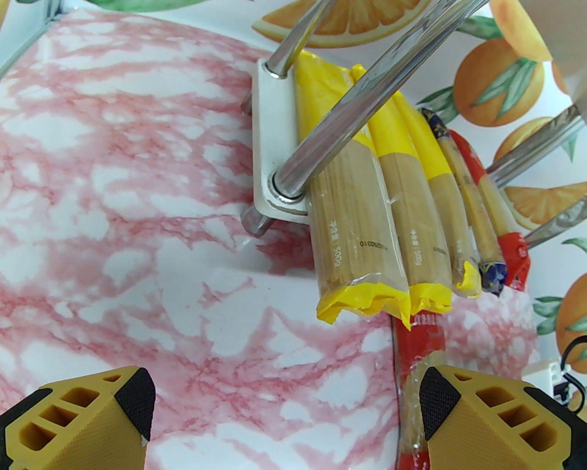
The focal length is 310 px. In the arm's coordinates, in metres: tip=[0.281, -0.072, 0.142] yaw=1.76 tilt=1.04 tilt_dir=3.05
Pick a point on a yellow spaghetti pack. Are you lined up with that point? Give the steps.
Yellow spaghetti pack: at (445, 191)
Where the gripper would land if it went straight down: (187, 383)
Offset right in the picture: about 0.222 m
Offset up in the picture: about 0.177 m
Picture right, in the arm's axes = (cos(yaw), sin(yaw)) = (cos(1.76), sin(1.76)) = (-0.188, 0.982)
Picture up, in the arm's axes = (-sin(yaw), cos(yaw)) = (-0.982, -0.188)
Move = offset right * picture right + offset up * picture up = 0.222 * (-0.188, 0.982) + 0.177 * (-0.982, -0.188) = (-0.216, 0.185) m
Target = tip + move = (0.281, -0.072) + (-0.216, 0.185) = (0.065, 0.113) m
Distance to move = sqrt((-0.216)^2 + 0.185^2) = 0.284 m
Lined up (within 0.02 m)? 0.284 >= 0.02, so no
